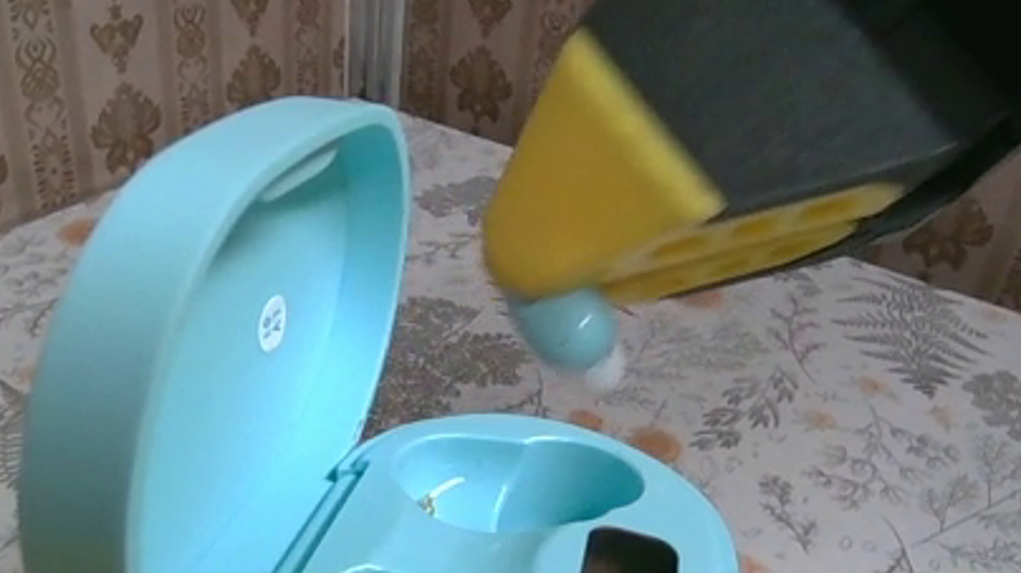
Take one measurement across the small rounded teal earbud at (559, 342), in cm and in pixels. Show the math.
Real size: about 1.5 cm
Endpoints: (528, 346), (616, 337)
Apparent size = sqrt((616 - 528)^2 + (346 - 337)^2) = 88 px
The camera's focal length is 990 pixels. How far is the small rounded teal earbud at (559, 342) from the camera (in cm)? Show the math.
Depth = focal length * real size / apparent size = 990 * 1.5 / 88 = 16.9 cm
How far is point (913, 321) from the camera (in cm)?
66.2
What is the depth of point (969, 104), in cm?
13.9
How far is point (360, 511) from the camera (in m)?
0.09
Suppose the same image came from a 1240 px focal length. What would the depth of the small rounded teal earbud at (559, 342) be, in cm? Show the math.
Depth = focal length * real size / apparent size = 1240 * 1.5 / 88 = 21.1 cm
